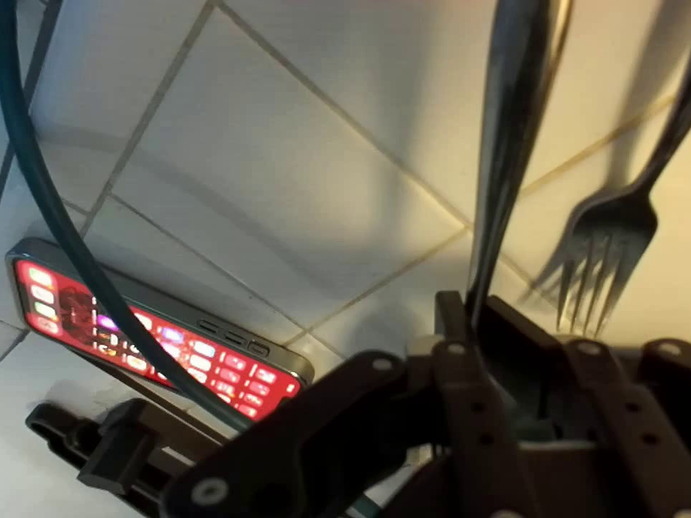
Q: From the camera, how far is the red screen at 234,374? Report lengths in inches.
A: 11.5 inches.
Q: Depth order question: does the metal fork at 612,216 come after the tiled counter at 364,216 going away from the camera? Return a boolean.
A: False
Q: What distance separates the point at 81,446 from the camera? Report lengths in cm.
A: The point at 81,446 sits about 41.0 centimetres away.
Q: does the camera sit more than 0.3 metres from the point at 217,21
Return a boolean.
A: False
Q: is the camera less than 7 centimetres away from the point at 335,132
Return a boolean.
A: False
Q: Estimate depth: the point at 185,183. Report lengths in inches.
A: It's about 8.5 inches away.
